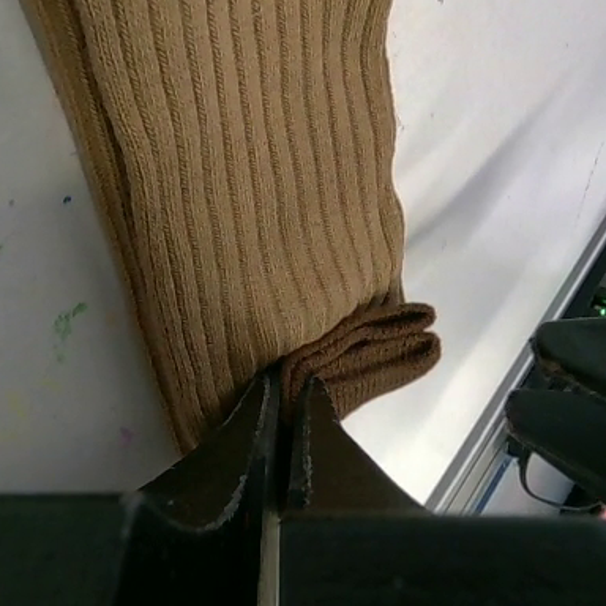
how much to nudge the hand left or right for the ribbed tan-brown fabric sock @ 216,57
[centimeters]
left by 1.1cm
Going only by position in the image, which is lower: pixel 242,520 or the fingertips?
pixel 242,520
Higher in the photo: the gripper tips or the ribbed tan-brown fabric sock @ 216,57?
the ribbed tan-brown fabric sock @ 216,57
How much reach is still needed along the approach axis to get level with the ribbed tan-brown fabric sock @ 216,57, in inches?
0.7in
